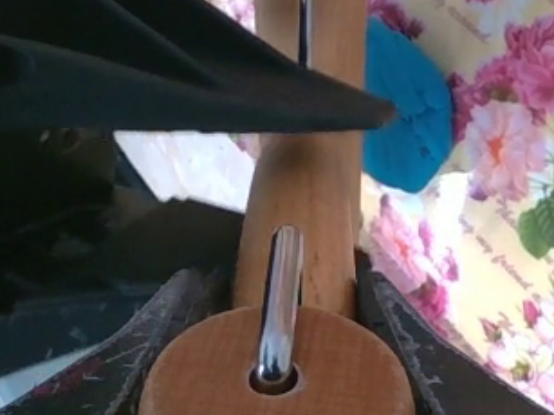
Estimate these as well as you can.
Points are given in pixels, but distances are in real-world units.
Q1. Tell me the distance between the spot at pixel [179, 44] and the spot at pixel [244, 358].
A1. Approximately 10.4 centimeters.

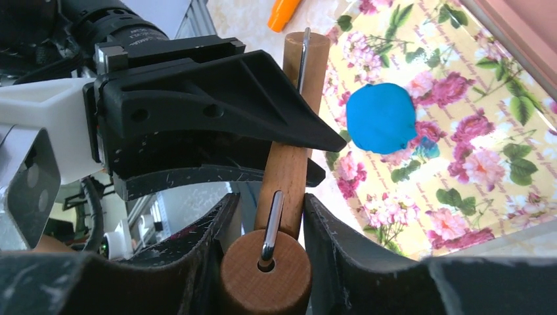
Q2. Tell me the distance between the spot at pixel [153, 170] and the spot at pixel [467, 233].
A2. Approximately 28.3 centimeters.

